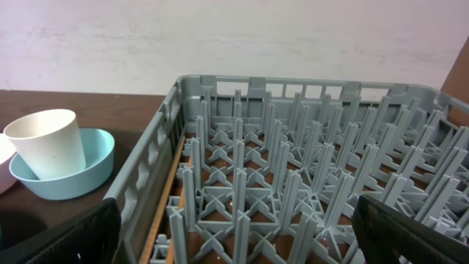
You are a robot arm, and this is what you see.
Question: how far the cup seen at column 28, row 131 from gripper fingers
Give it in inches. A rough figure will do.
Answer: 13 in

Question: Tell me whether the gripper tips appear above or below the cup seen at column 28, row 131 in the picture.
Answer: below

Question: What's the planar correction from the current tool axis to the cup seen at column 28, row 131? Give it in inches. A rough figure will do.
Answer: left by 10 in and down by 2 in

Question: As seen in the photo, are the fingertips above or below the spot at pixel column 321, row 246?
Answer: above

